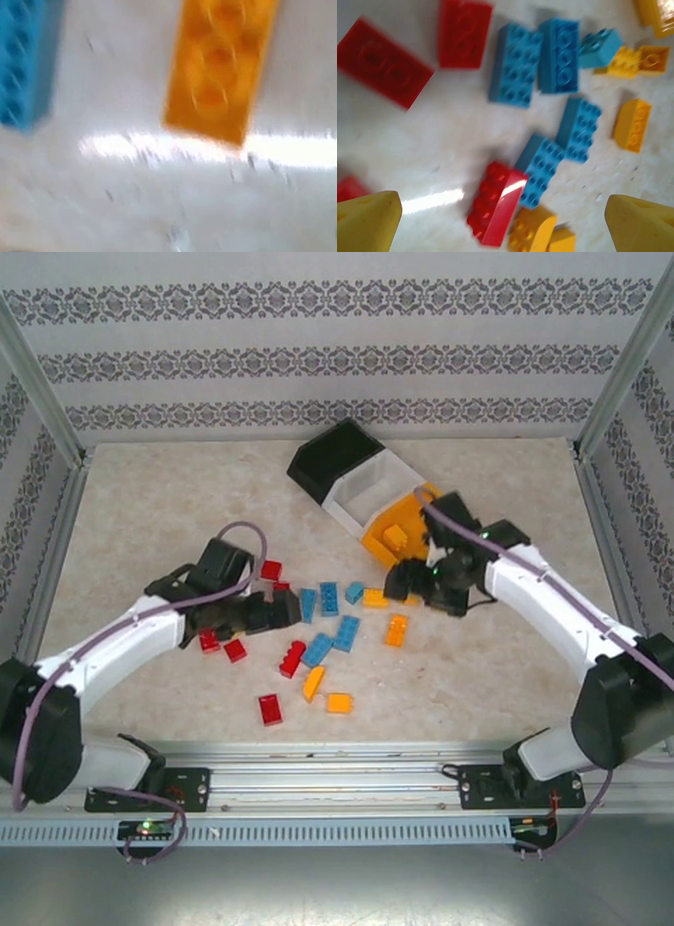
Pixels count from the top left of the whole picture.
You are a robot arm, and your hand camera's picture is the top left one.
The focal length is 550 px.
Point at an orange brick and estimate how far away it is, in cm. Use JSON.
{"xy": [222, 50], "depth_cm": 19.2}
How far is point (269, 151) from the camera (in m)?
0.22
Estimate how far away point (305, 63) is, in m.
0.20
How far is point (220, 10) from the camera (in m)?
0.19
